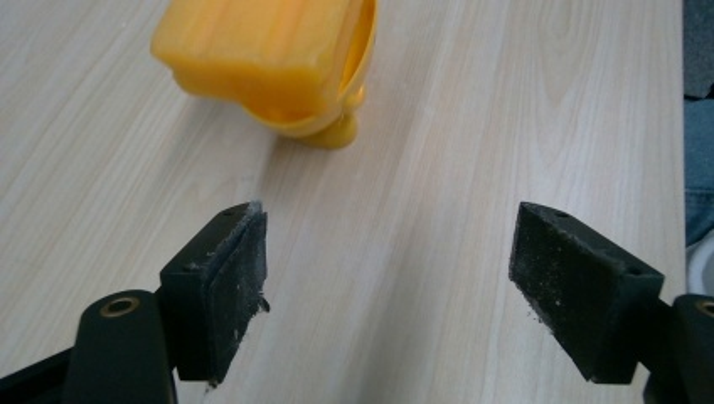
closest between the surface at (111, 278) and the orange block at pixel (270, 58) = The orange block at pixel (270, 58).
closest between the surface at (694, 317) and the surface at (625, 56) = The surface at (694, 317).
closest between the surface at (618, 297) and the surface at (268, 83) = The surface at (618, 297).
